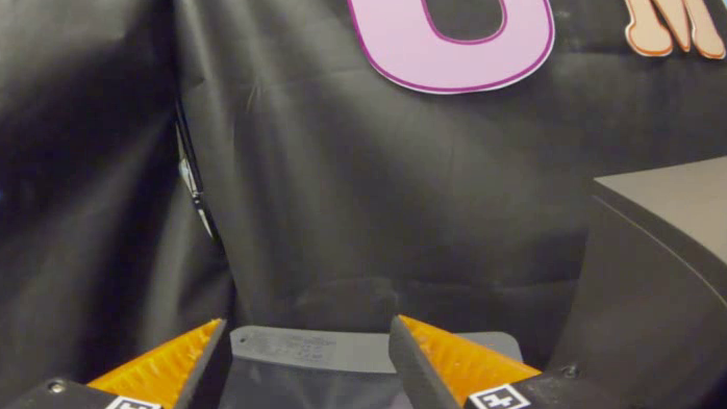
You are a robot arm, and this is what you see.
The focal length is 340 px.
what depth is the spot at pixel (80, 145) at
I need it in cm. roughly 30.5 centimetres
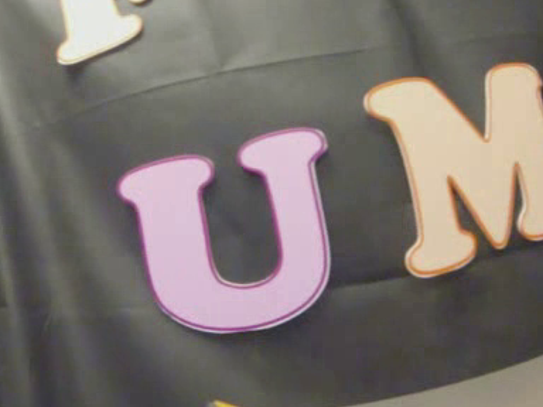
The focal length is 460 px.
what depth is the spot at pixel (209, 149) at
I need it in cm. roughly 66.8 centimetres
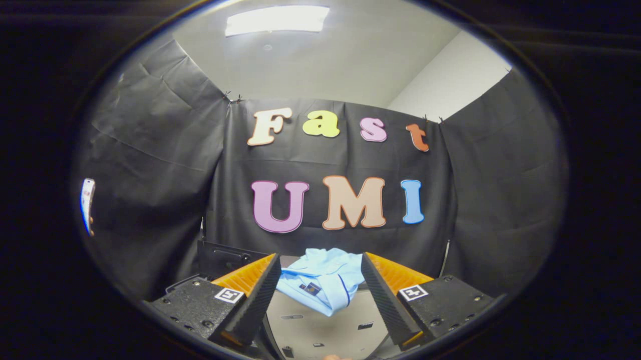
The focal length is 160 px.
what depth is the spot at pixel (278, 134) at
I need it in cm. roughly 89.8 centimetres
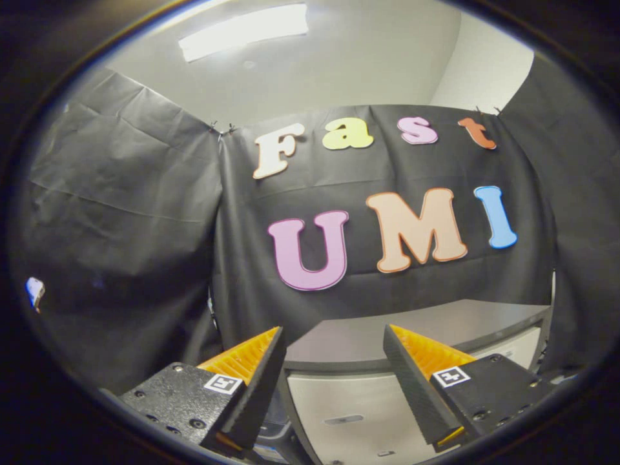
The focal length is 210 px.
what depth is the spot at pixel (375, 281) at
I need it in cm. roughly 63.6 centimetres
